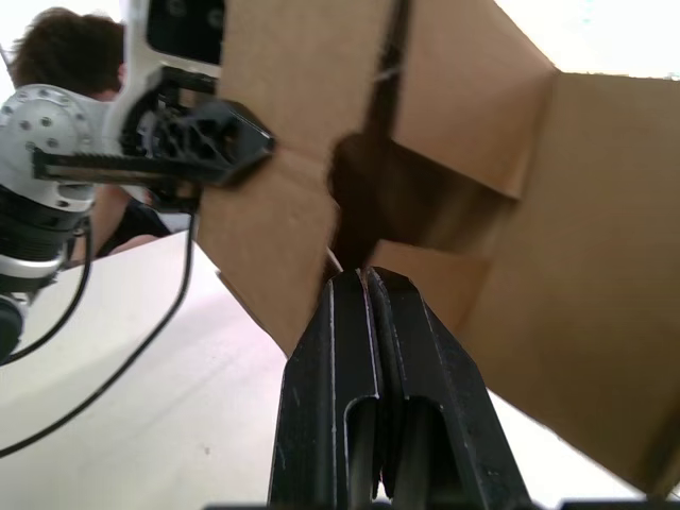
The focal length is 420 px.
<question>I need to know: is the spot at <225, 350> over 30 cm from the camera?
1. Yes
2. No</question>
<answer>1.</answer>
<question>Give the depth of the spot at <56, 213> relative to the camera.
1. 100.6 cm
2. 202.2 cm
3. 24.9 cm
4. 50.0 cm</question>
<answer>3.</answer>
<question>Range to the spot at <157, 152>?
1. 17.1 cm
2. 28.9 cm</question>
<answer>1.</answer>
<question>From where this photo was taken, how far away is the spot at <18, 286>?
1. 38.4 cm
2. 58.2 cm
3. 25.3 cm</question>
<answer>3.</answer>
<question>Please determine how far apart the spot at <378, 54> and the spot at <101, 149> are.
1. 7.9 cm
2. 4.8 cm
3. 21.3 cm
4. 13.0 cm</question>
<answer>3.</answer>
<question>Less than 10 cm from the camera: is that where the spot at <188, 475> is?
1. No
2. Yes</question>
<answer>1.</answer>
